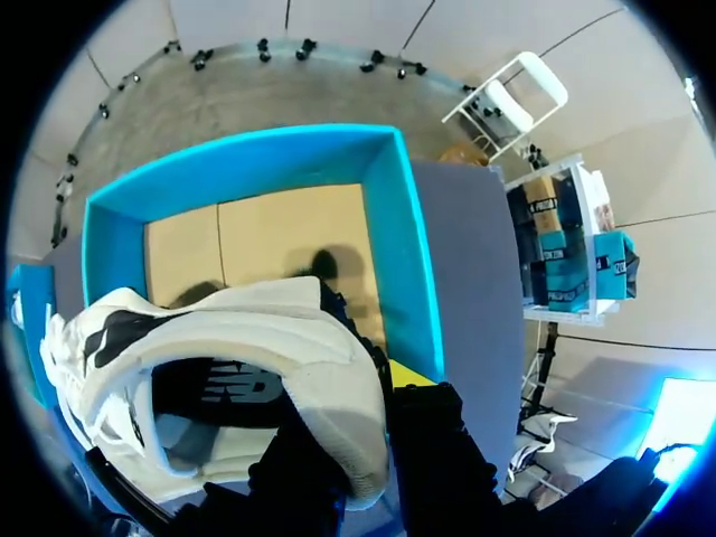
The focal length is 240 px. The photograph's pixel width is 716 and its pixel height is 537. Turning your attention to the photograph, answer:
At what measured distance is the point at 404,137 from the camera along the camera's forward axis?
4.004ft

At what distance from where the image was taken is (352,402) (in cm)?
6.5

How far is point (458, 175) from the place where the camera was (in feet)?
1.290

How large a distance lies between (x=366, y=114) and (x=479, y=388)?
4.669 feet

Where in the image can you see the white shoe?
(225, 357)

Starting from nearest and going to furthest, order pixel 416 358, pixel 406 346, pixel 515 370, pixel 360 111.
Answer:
1. pixel 416 358
2. pixel 406 346
3. pixel 515 370
4. pixel 360 111

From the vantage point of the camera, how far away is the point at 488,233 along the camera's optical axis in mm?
409

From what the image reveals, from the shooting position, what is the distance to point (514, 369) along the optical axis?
42.6 centimetres

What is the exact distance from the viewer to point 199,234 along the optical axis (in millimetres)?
258

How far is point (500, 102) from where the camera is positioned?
0.988 meters

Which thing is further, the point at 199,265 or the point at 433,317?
the point at 199,265

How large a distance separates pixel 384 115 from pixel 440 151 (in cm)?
41.3

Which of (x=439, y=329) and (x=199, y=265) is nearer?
(x=439, y=329)

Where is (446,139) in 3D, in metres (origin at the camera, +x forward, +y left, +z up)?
(1.321, -0.485, 0.901)

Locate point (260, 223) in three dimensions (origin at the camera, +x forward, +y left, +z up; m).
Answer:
(0.286, 0.153, 0.070)

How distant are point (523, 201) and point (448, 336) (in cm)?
109.7

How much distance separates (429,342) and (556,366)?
197.4 cm

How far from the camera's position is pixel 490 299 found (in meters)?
0.404
